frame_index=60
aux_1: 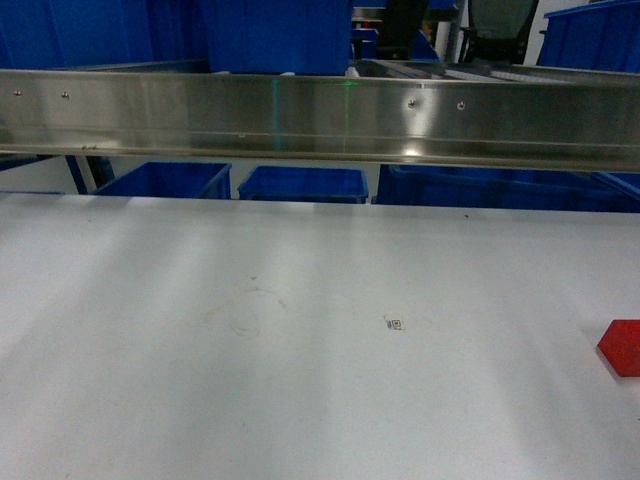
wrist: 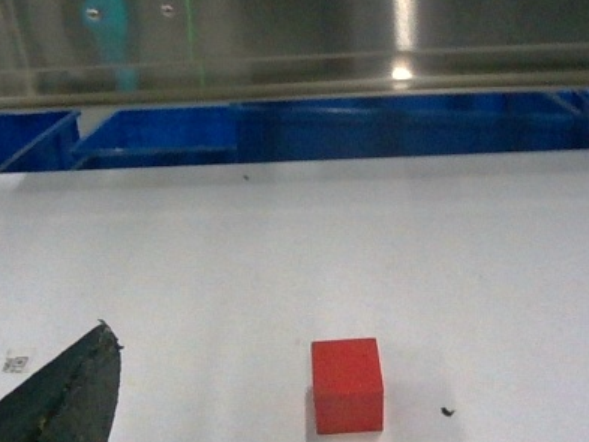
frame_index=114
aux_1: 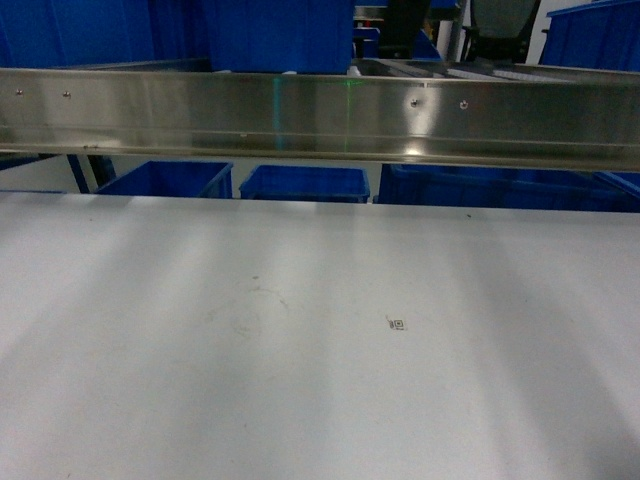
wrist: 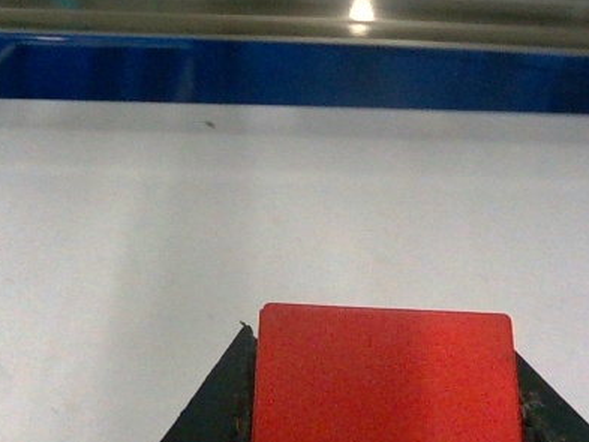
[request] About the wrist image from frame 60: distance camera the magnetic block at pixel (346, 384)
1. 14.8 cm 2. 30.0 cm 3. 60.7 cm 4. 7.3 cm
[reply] 2.
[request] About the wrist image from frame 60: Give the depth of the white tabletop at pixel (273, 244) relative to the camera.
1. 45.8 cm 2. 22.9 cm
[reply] 1.
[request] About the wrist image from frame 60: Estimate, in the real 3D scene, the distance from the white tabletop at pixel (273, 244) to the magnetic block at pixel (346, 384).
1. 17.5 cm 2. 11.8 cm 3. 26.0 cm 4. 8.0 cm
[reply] 1.
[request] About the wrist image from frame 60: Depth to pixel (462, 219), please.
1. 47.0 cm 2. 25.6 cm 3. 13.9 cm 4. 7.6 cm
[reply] 1.
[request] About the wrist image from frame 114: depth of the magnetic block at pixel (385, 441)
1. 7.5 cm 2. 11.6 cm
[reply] 1.
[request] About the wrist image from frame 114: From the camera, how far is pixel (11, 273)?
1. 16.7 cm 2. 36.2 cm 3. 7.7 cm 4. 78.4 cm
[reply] 2.
